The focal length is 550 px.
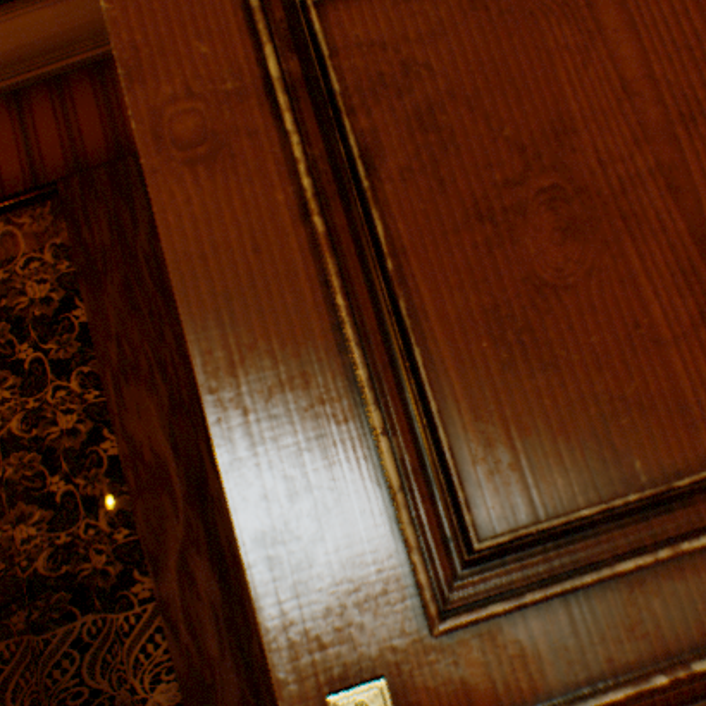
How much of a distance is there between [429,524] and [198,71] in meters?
0.67

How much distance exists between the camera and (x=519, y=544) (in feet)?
2.23

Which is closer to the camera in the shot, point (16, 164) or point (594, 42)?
point (594, 42)

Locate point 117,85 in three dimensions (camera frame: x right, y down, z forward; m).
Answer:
(-0.83, -0.95, 1.96)

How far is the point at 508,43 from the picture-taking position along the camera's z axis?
0.76 metres

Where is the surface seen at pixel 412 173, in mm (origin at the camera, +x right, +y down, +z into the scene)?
(79, -239, 728)

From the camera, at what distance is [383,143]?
733 mm

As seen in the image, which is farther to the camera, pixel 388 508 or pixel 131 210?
pixel 131 210

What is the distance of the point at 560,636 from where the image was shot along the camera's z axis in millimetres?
662

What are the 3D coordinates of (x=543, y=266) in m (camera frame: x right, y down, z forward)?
(0.25, -0.11, 0.72)

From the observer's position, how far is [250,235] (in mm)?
718

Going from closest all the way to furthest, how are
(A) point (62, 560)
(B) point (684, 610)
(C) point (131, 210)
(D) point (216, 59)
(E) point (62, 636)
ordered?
(B) point (684, 610) → (D) point (216, 59) → (C) point (131, 210) → (E) point (62, 636) → (A) point (62, 560)

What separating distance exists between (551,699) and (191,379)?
4.32ft

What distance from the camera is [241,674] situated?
5.30 ft

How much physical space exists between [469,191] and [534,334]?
0.68 ft

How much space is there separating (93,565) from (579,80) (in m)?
57.4

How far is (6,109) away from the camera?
6.57ft

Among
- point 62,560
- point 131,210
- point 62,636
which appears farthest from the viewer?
point 62,560

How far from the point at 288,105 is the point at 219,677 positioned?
1.57 m

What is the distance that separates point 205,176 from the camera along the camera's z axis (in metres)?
0.73

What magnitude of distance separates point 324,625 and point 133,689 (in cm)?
1873

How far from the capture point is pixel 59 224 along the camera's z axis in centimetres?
194

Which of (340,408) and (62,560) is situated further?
(62,560)
